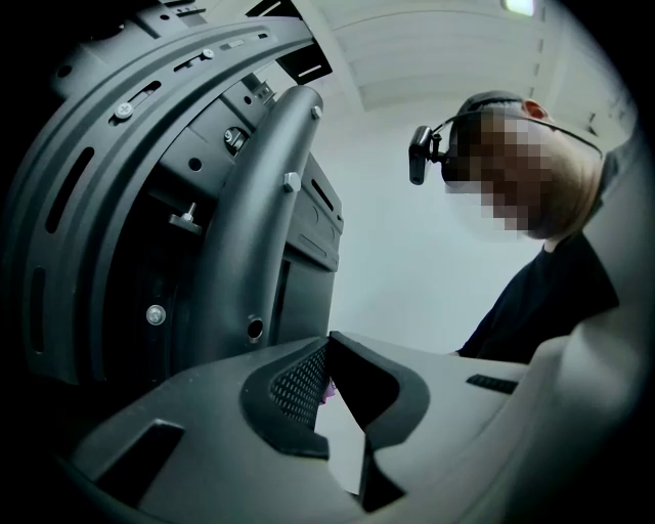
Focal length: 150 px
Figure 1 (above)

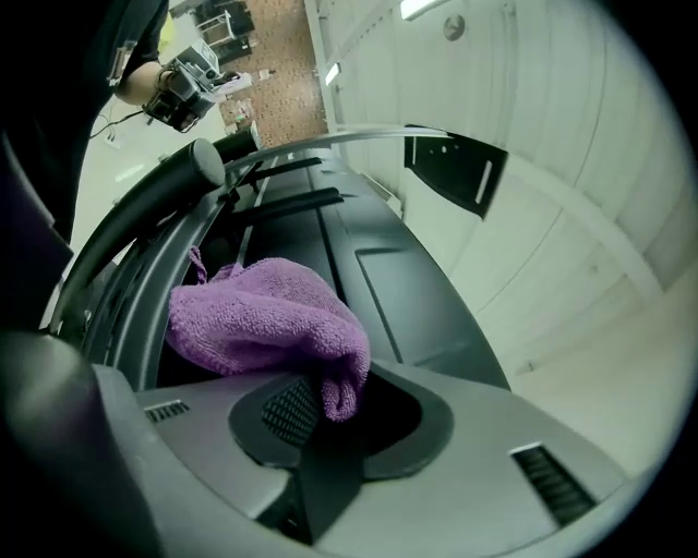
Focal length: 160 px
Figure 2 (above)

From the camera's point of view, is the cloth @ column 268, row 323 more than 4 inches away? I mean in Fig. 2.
no

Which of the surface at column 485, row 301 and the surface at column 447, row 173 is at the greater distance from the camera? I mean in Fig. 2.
the surface at column 485, row 301

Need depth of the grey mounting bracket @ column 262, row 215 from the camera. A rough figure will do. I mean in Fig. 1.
approximately 4 inches

